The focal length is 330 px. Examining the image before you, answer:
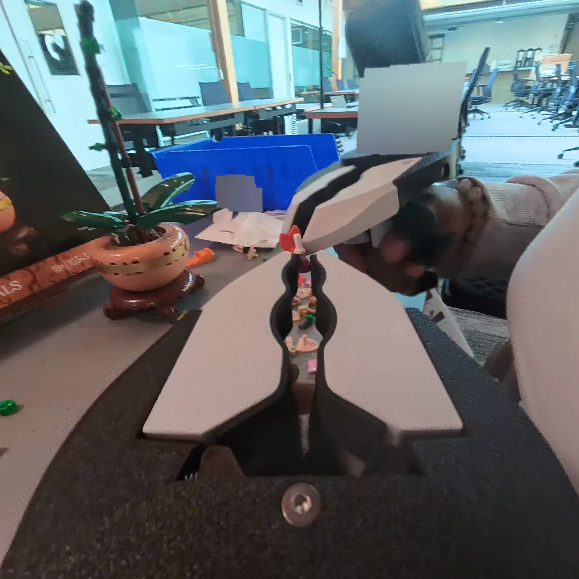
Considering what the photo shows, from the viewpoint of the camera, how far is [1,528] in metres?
0.17

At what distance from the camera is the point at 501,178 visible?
10.380 feet

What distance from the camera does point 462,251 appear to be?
0.24m

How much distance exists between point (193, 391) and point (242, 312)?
27mm

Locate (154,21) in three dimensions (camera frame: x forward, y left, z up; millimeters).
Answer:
(4406, 1810, 3652)

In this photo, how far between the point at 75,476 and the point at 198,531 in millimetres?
27

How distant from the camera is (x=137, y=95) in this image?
9.826ft

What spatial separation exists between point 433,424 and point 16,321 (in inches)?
15.56

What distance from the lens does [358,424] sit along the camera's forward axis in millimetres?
68

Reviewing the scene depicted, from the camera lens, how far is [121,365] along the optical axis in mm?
265

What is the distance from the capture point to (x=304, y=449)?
0.19 meters

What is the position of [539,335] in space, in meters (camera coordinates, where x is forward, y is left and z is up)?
(0.156, -0.123, -0.022)

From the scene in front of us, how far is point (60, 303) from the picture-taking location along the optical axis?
353mm

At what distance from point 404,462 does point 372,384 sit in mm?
17

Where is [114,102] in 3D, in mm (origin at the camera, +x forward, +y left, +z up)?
(2848, 1504, 1624)

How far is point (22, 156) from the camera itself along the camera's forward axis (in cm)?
32.1

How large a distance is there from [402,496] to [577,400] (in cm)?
12.4
